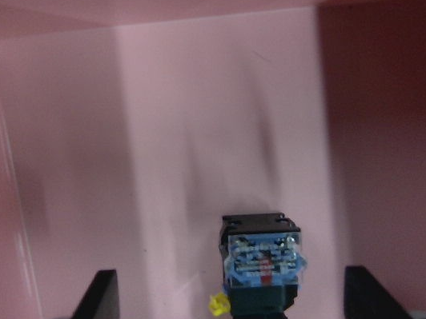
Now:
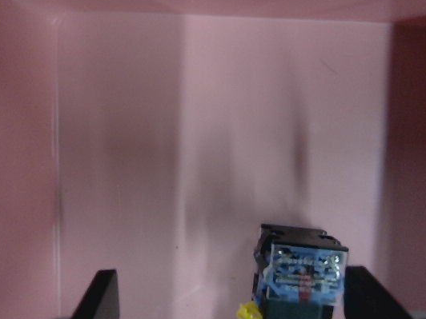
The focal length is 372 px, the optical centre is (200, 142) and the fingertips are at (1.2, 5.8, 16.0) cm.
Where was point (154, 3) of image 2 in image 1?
[81, 21]
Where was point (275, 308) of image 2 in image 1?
[241, 295]
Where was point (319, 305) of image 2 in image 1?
[282, 286]
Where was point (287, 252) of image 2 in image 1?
[244, 240]
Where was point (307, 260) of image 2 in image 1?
[263, 245]
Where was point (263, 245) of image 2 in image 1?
[222, 237]
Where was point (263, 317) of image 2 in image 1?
[231, 304]
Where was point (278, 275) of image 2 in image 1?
[238, 264]
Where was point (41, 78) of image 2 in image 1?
out of view
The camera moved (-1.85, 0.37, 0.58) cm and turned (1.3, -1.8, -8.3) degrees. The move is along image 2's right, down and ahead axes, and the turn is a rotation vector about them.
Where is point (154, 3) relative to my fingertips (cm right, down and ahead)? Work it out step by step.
In image 1: (81, 21)
Lens distortion: small
Without the rotation = (81, 21) rotated by (-1.3, 1.8, 8.3) degrees = (112, 16)
Shift in x = 112 - 154 = -42 px
Pixels from centre = 112 - 200 = -88 px
Depth = (focal length * move right - pixels from centre * move ahead) / shift = (372 * (-1.85) - (-88) * 0.58) / (-42) = (-688.2 - (-51.04)) / (-42) = -637.16 / (-42) = 15.2 cm
Right of the camera = (x - centre x) * depth / focal length = (154 - 200) * 15.2 / 372 = -1.9 cm
Down from the camera = (y - centre y) * depth / focal length = (3 - 142) * 15.2 / 372 = -5.7 cm
Offset = (right, down, depth) - fingertips = (-1.9, -5.7, 15.2) - (1.2, 5.8, 16.0) = (-3.1, -11.5, -0.8) cm
Between the fingers? no
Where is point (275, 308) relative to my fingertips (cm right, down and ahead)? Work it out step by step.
In image 1: (241, 295)
Lens distortion: small
Without the rotation = (241, 295) rotated by (-1.3, 1.8, 8.3) degrees = (230, 311)
Shift in x = 230 - 275 = -45 px
Pixels from centre = 230 - 200 = 30 px
Depth = (focal length * move right - pixels from centre * move ahead) / shift = (372 * (-1.85) - 30 * 0.58) / (-45) = (-688.2 - 17.4) / (-45) = -705.6 / (-45) = 15.7 cm
Right of the camera = (x - centre x) * depth / focal length = (275 - 200) * 15.7 / 372 = 3.2 cm
Down from the camera = (y - centre y) * depth / focal length = (308 - 142) * 15.7 / 372 = 7.0 cm
Offset = (right, down, depth) - fingertips = (3.2, 7.0, 15.7) - (1.2, 5.8, 16.0) = (2.0, 1.2, -0.3) cm
Between the fingers? maybe
